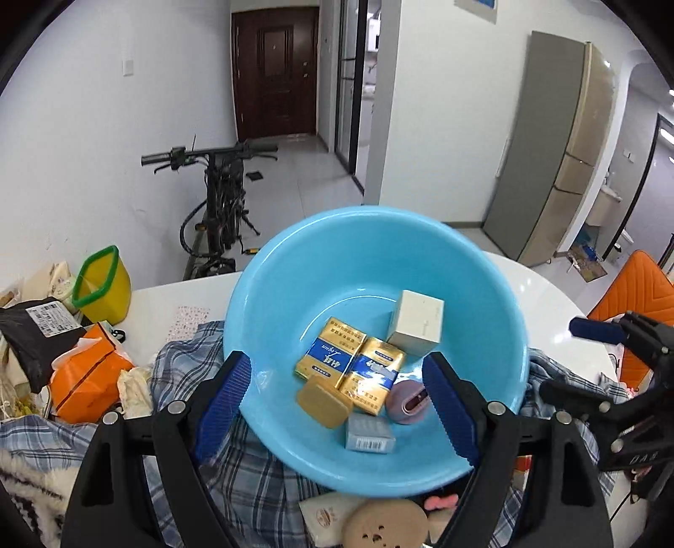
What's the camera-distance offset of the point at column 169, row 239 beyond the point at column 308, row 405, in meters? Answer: The distance from the camera to the point at column 169, row 239 minus the distance to the point at column 308, row 405 comes out to 0.92 metres.
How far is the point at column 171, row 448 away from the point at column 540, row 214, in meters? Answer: The segment joining the point at column 171, row 448 and the point at column 540, row 214 has a length of 1.91 metres.
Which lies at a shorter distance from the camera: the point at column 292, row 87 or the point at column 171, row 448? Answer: Of the two, the point at column 292, row 87 and the point at column 171, row 448, the one nearest the camera is the point at column 171, row 448.
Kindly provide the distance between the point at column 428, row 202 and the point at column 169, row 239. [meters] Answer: The point at column 169, row 239 lies at a distance from the point at column 428, row 202 of about 1.67 metres.
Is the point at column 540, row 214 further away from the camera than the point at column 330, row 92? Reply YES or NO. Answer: NO
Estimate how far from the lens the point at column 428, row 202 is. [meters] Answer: The image puts the point at column 428, row 202 at a depth of 1.68 metres.
